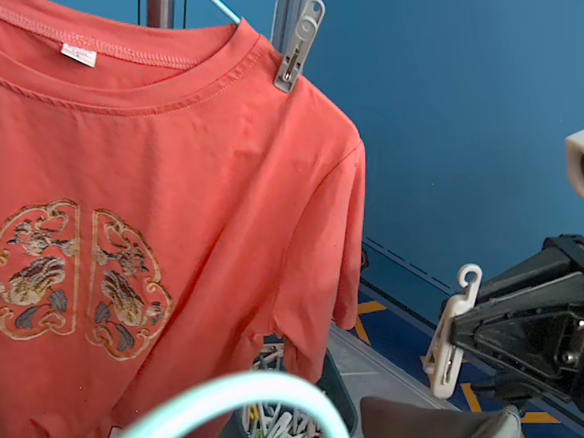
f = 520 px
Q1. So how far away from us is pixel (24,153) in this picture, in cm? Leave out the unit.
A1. 38.0

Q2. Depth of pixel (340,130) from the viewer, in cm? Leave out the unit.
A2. 37.3

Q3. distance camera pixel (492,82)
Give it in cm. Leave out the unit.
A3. 70.2

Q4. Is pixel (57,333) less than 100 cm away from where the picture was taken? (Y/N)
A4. Y.

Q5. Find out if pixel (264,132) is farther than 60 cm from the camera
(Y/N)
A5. N.

